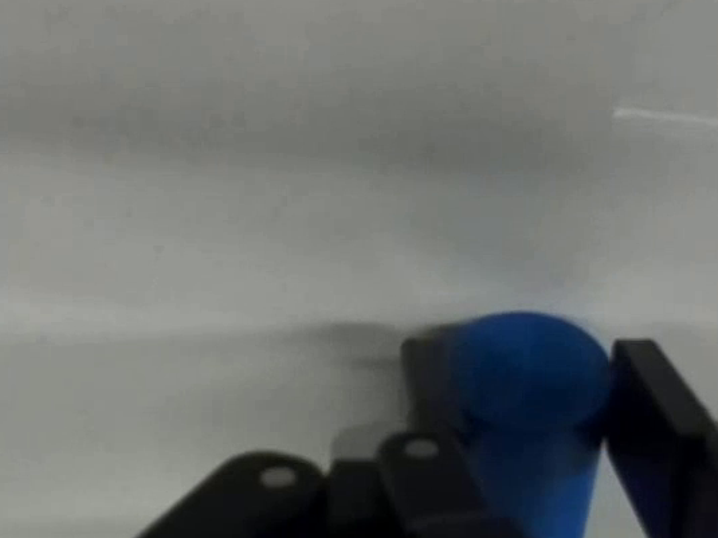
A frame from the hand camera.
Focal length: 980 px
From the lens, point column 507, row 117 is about 6.1 inches away.
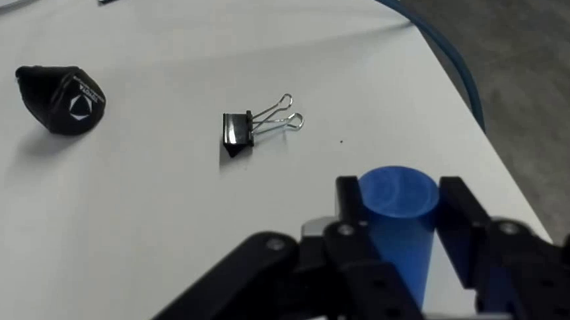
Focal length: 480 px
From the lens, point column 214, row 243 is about 11.6 inches away.
